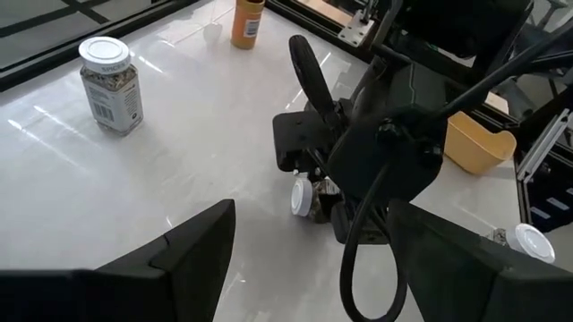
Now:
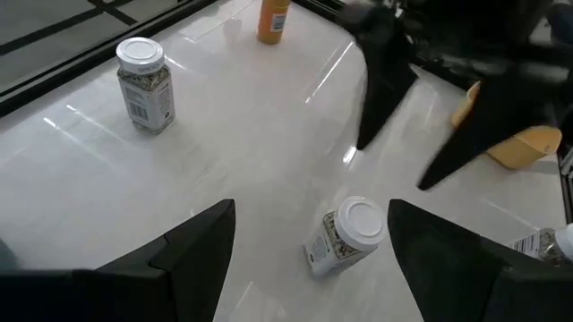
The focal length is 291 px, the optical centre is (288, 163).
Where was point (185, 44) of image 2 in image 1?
[162, 46]
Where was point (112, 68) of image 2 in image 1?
[78, 67]
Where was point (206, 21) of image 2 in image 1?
[184, 25]
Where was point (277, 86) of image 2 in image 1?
[251, 90]
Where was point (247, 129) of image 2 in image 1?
[219, 132]
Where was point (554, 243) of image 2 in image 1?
[505, 242]
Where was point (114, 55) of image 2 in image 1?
[78, 54]
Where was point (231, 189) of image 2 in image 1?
[200, 191]
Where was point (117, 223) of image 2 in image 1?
[78, 225]
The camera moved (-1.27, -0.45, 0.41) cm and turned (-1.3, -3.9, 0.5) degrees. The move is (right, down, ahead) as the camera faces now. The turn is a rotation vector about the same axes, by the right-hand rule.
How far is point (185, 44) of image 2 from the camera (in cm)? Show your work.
In image 1: (162, 46)
Lens distortion: small
Corrected for the turn = (162, 46) rotated by (1.3, 3.9, -0.5) degrees = (183, 43)
Disparity in x = 183 - 185 = -2 px, too small to triangulate
Depth by eye ≈ 48.5 cm
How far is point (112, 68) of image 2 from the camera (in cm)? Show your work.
In image 1: (78, 67)
Lens distortion: small
Corrected for the turn = (78, 67) rotated by (1.3, 3.9, -0.5) degrees = (105, 66)
Disparity in x = 105 - 112 = -7 px, too small to triangulate
Depth by eye ≈ 41.7 cm
